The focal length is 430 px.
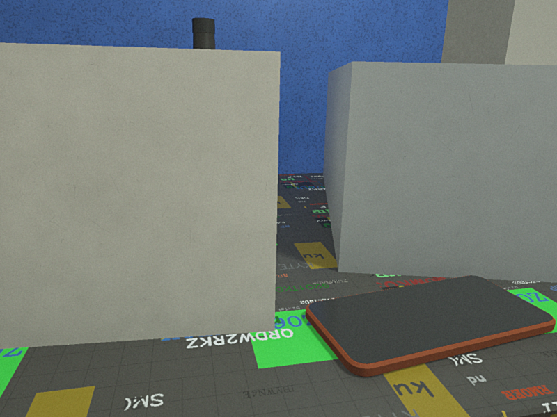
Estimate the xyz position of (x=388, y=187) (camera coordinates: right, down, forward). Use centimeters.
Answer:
(8.7, -1.7, 33.9)

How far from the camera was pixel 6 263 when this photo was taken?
0.238 m

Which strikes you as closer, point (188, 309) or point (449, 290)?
point (188, 309)

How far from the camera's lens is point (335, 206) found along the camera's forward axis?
429 mm

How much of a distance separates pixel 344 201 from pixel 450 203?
83mm

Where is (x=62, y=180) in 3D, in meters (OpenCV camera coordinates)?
(-0.116, -0.015, 0.229)

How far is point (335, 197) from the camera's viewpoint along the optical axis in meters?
0.424

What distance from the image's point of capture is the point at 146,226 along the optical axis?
24.3 centimetres

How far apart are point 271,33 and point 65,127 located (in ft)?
2.745

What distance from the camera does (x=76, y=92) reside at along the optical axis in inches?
8.58

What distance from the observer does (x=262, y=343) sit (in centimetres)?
26.2

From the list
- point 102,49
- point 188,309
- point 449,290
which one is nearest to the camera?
point 102,49

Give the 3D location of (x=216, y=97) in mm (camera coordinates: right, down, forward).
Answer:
(-33, -60, 229)

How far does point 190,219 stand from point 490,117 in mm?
234

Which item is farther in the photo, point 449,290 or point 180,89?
point 449,290

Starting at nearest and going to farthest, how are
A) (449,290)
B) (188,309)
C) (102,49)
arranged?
(102,49), (188,309), (449,290)

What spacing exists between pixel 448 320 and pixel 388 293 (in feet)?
0.151

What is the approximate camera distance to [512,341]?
0.886 feet

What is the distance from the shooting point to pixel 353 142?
33.1 centimetres

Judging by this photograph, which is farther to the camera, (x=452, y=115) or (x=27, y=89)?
(x=452, y=115)

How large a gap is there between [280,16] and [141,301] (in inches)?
34.17

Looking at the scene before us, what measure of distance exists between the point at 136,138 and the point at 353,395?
6.97 inches

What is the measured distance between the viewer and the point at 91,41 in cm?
90.0
